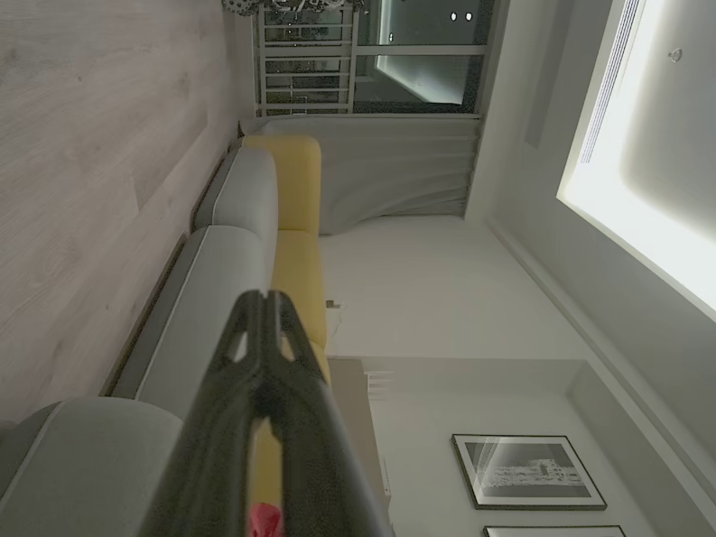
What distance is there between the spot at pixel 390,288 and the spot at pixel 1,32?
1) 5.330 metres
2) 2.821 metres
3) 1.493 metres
2)
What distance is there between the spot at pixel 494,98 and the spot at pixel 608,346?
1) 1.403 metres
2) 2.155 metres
2)
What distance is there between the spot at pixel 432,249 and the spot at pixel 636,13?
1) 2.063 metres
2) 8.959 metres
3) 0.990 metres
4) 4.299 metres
1)
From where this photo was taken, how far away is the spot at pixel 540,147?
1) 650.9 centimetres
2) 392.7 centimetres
2)
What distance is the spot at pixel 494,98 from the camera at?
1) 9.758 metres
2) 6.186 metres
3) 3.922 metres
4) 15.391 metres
3)
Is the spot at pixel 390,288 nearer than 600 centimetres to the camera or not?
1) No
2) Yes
2)
